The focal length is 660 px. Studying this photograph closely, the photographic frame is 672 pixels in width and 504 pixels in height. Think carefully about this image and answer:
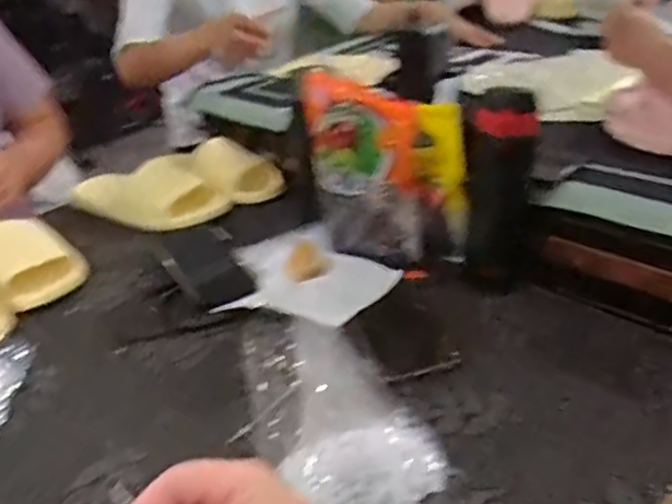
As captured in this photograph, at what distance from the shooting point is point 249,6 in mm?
1512

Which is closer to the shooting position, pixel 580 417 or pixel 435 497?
pixel 435 497

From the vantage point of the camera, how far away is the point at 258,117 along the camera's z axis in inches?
39.53

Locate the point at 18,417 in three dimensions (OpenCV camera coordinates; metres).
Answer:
(-0.295, 0.153, 0.621)

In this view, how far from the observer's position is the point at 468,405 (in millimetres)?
563

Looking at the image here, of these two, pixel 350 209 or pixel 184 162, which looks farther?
pixel 184 162

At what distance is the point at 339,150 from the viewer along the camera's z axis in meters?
0.740

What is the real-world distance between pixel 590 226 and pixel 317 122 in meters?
0.323

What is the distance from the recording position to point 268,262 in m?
0.784

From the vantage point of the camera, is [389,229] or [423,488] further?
[389,229]

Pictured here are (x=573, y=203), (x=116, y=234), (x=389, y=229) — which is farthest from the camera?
(x=116, y=234)

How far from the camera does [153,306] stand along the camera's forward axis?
0.715m

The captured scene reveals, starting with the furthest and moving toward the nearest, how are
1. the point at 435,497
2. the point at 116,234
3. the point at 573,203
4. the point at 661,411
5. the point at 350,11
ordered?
the point at 350,11, the point at 116,234, the point at 573,203, the point at 661,411, the point at 435,497

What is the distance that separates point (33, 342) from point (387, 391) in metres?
0.368

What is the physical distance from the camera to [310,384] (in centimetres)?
60.5

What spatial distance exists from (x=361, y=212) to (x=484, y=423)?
0.302 meters

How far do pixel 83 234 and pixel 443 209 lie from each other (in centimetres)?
54.1

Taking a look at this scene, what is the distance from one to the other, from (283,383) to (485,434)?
185mm

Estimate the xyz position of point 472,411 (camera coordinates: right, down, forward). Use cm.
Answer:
(11.6, 13.5, 55.5)

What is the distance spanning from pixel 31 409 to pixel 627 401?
0.541 m

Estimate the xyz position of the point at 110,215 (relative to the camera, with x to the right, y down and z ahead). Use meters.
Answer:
(-0.316, -0.051, 0.935)

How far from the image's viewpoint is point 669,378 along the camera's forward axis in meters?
0.567

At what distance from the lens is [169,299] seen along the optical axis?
72.1 centimetres
